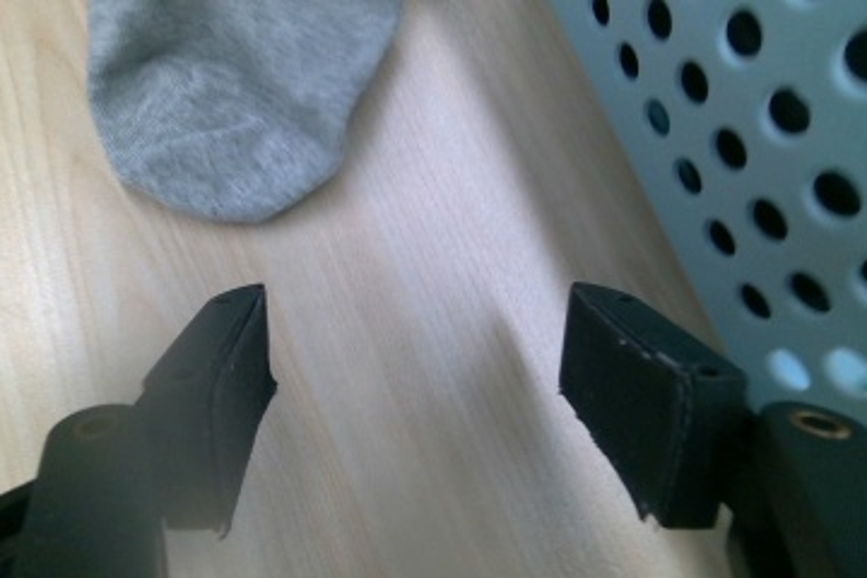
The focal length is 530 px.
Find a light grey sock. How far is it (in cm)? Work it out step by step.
Position in the image: (227, 78)
Opposite edges: (92, 110), (350, 110)
Apparent size = 350 − 92 = 258 px
True size ≈ 7.0 cm
Distance = focal length × true size ÷ apparent size = 530 × 7.0 ÷ 258 = 14.4 cm
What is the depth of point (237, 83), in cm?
13.9
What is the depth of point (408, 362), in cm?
13.6
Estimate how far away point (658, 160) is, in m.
0.123
